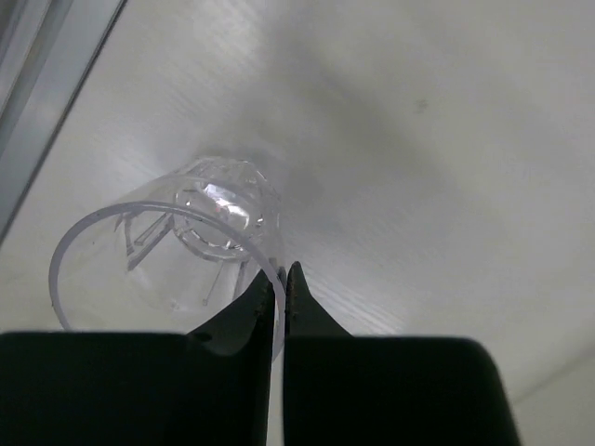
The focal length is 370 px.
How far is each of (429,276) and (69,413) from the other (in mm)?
251

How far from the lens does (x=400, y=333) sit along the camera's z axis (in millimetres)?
277

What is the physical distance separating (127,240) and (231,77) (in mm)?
121

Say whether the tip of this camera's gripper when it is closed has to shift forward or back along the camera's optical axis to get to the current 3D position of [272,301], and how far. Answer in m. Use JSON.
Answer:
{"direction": "back", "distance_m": 0.049}

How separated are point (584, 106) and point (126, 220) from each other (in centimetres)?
27.7

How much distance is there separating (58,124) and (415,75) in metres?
0.20

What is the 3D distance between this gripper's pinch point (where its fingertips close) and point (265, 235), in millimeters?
88

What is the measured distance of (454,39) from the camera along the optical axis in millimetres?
188

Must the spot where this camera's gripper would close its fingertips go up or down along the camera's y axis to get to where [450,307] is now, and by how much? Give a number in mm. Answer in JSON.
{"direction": "down", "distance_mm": 43}

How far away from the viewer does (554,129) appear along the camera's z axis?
0.687ft

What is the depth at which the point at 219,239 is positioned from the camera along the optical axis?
23.5 cm

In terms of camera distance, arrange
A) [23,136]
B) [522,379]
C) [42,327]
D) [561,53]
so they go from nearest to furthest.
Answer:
[561,53] < [23,136] < [42,327] < [522,379]

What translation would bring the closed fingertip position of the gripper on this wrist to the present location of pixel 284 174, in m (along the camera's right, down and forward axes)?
(-0.001, -0.048, 0.070)

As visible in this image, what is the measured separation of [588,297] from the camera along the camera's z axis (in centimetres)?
26.5

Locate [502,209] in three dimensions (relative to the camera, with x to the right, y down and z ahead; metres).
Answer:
(0.131, -0.011, 0.232)

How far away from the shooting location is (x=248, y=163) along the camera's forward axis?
216 millimetres

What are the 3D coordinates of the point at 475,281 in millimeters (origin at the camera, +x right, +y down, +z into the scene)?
(126, 39, 257)

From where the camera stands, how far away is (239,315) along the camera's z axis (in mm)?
90

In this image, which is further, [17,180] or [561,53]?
[17,180]

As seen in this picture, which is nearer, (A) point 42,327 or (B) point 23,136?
(B) point 23,136

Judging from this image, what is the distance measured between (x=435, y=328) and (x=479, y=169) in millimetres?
125

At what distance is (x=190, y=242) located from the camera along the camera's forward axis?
0.777ft

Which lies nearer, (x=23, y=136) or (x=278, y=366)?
(x=278, y=366)

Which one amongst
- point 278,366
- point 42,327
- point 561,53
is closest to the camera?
point 278,366

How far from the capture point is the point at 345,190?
225 mm

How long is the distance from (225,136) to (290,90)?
0.04 meters

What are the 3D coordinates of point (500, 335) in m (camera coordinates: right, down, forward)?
(0.157, 0.085, 0.280)
